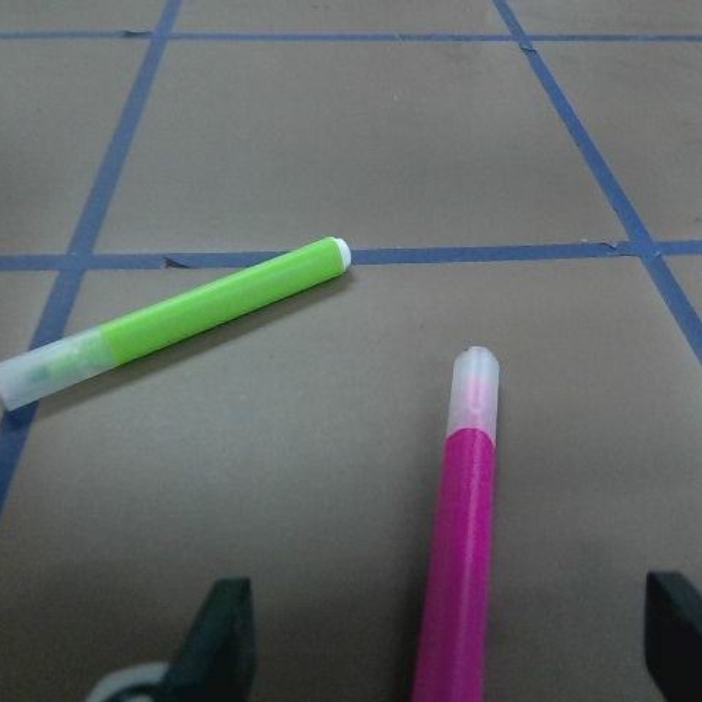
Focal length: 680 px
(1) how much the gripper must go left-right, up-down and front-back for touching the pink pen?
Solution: Right 1 millimetre, down 17 millimetres, back 6 millimetres
